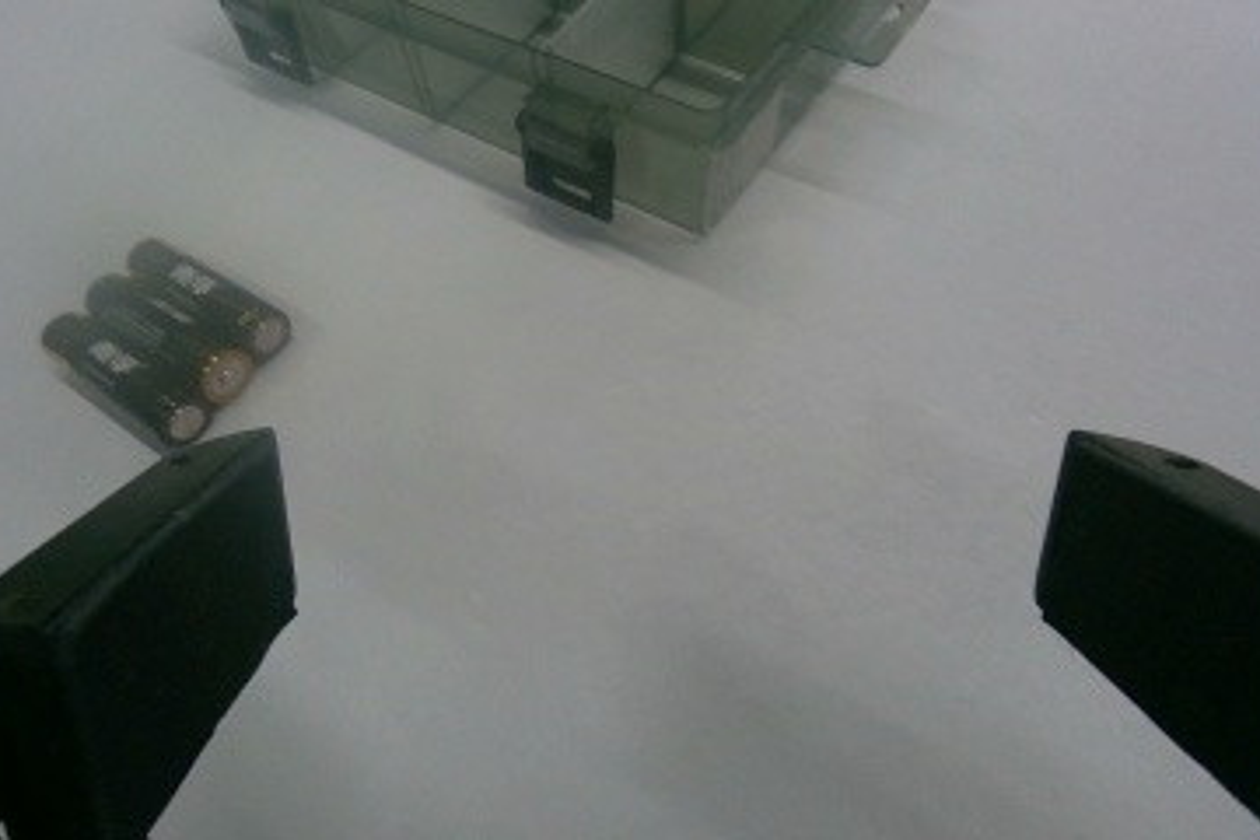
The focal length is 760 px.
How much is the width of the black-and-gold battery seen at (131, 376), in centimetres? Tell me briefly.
The physical width of the black-and-gold battery seen at (131, 376) comes out to 1.4 cm.

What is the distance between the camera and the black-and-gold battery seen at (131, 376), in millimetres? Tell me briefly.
The black-and-gold battery seen at (131, 376) is at a depth of 182 mm.

